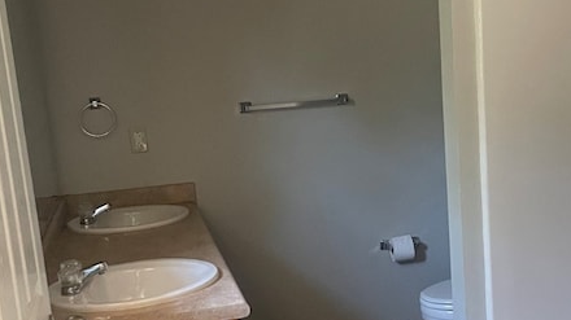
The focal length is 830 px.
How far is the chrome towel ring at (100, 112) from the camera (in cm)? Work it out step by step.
Endpoints: (98, 96), (98, 140)
True size ≈ 17.8 cm
Size in pixels = 140 − 96 = 44 px
Depth = focal length × true size ÷ size in pixels = 830 × 17.8 ÷ 44 = 335.8 cm
